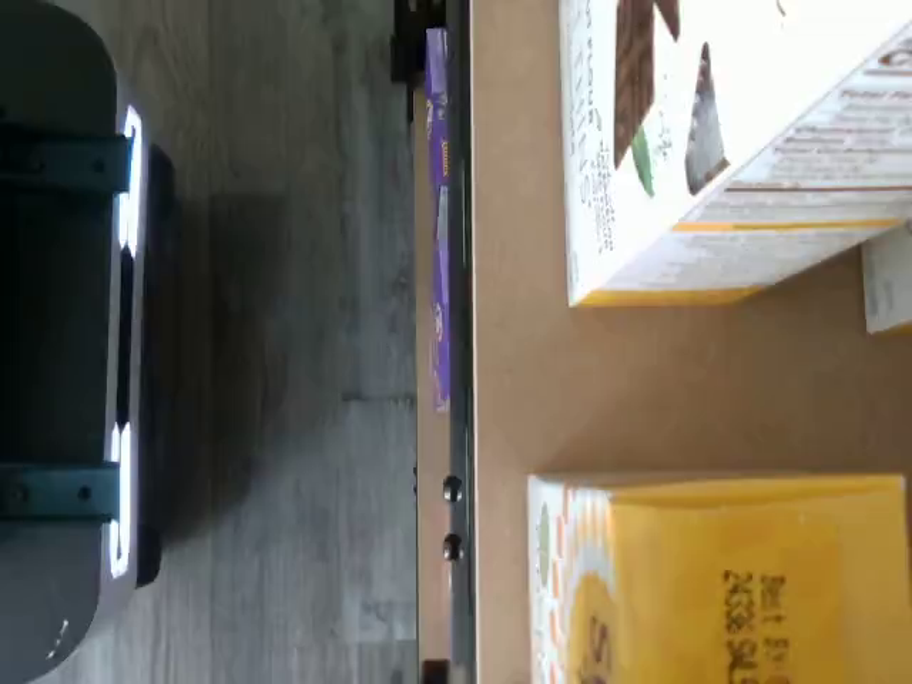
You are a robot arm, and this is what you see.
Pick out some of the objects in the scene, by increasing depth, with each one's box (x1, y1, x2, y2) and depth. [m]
white cardboard box: [560, 0, 912, 305], 0.141 m
purple box: [425, 28, 450, 412], 0.743 m

